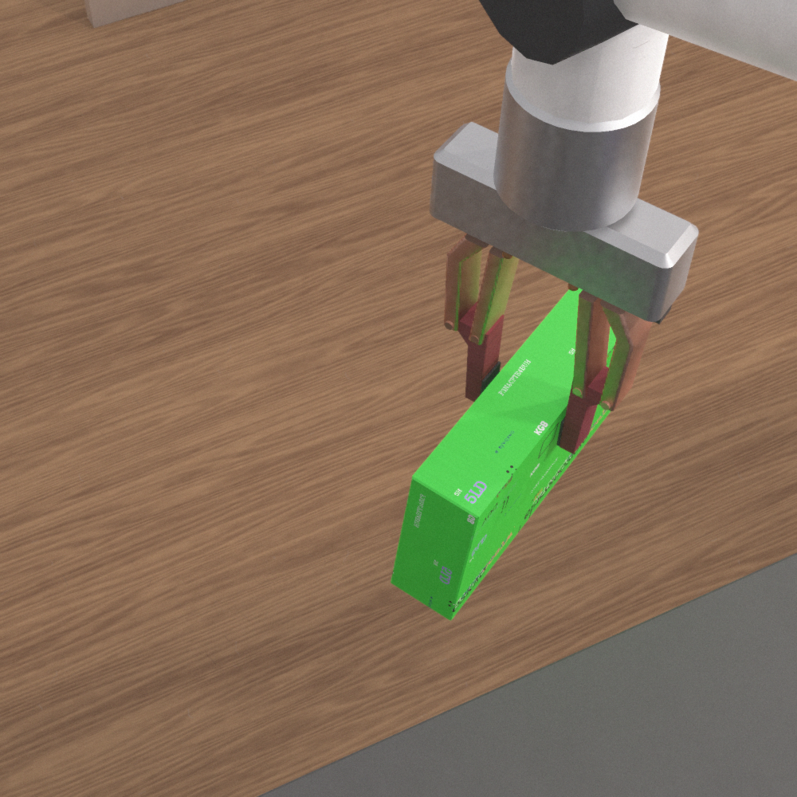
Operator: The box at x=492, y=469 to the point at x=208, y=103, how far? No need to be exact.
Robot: around 1.9 m
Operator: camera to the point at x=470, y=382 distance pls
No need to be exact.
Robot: around 0.8 m
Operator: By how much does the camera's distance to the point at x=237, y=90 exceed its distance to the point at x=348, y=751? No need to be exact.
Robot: around 0.7 m
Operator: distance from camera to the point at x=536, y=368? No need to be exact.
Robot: around 0.8 m
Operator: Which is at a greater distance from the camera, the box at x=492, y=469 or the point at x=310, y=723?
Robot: the point at x=310, y=723
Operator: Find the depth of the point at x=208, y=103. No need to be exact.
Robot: around 2.6 m
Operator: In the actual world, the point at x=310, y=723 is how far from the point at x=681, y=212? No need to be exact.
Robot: around 1.0 m
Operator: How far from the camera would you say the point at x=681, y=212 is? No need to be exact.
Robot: around 2.4 m
